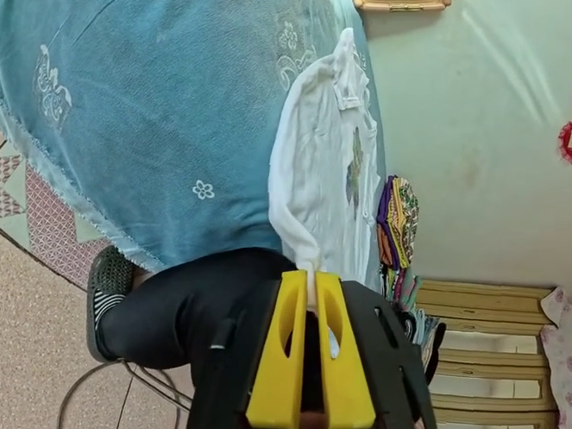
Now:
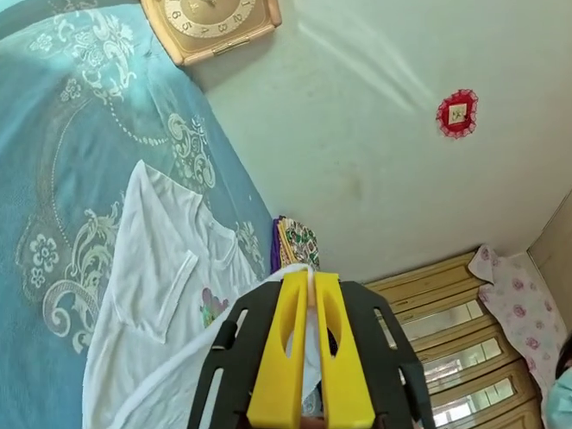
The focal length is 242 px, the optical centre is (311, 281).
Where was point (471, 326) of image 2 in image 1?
[522, 360]
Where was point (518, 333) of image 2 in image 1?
[562, 384]
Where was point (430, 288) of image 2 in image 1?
[499, 307]
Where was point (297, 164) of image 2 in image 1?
[427, 132]
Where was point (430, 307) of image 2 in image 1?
[493, 325]
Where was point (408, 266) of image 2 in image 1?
[486, 278]
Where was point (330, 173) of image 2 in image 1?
[452, 151]
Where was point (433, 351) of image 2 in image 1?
[480, 368]
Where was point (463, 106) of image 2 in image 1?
out of view
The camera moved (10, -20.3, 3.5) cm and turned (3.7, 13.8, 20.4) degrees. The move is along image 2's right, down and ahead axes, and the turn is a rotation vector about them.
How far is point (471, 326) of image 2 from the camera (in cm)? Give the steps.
Same point in image 1: (522, 360)
Lens distortion: too large to triangulate
Depth by eye ≈ 164.8 cm
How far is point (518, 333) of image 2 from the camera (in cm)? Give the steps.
Same point in image 1: (562, 384)
Lens distortion: too large to triangulate
Depth by eye ≈ 143.4 cm
